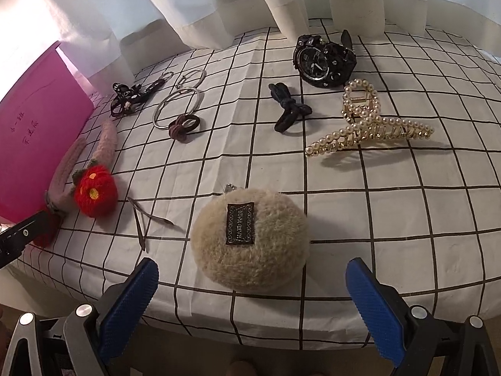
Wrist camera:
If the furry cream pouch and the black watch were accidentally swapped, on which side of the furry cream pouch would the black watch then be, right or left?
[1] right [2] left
2
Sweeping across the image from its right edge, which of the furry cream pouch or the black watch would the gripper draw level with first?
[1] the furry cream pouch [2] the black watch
2
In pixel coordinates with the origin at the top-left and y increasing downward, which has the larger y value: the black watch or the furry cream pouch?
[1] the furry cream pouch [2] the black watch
1
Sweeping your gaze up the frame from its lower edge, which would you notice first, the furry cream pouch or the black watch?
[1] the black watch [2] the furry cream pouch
2
